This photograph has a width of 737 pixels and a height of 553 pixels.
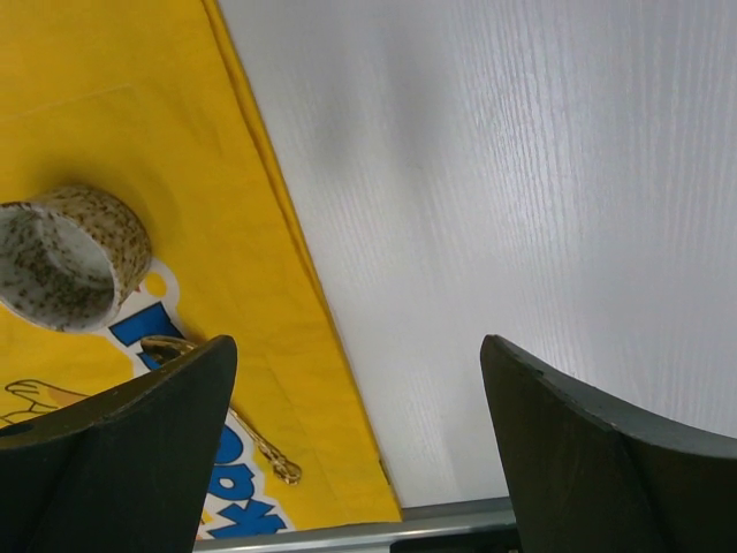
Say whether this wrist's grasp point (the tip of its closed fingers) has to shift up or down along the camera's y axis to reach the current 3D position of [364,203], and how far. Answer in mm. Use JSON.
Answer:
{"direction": "up", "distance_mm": 59}

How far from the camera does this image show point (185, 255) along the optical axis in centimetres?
24.8

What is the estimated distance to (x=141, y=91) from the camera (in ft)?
0.676

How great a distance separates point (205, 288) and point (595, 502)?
22.7 cm

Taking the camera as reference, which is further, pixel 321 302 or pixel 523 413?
pixel 321 302

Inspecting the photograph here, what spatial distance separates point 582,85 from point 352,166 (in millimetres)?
108

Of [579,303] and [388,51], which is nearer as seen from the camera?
[388,51]

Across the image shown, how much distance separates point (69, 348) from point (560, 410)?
0.306 m

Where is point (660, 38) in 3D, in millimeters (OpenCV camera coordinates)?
(121, -100, 185)

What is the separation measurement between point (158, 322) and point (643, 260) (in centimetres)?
27.7

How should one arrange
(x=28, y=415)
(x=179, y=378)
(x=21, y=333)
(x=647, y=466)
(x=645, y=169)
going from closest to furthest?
(x=647, y=466)
(x=179, y=378)
(x=645, y=169)
(x=21, y=333)
(x=28, y=415)

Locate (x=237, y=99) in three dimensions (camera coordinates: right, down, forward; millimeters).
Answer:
(-60, -83, 206)

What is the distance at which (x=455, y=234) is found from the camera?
23.4 cm

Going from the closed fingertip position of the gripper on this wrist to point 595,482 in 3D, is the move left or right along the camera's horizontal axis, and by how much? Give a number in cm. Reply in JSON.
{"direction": "right", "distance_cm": 4.3}

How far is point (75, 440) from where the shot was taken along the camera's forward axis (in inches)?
2.63

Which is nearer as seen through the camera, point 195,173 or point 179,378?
point 179,378

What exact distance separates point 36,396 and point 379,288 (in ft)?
0.847

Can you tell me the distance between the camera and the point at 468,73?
197 mm

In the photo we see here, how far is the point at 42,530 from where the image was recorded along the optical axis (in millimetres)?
62

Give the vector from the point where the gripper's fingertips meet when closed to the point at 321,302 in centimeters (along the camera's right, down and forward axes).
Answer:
(-2.3, -0.8, 10.9)

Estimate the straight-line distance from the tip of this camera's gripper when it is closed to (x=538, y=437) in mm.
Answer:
66

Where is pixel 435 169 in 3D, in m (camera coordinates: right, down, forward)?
(0.033, -0.054, 0.219)

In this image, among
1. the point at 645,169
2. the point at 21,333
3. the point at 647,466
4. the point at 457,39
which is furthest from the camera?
the point at 21,333

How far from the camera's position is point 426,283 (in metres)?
0.250

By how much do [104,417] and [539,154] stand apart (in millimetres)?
202

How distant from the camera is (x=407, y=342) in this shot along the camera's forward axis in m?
0.271

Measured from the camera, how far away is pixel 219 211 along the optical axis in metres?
0.234
